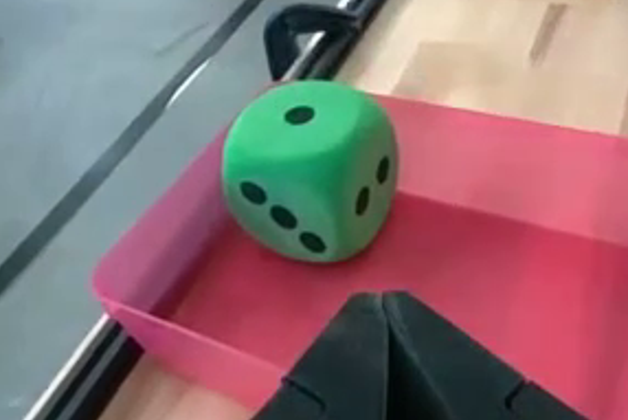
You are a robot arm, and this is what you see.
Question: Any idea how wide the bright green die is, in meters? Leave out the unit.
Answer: 0.100

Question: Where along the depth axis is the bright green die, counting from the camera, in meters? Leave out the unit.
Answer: 0.370

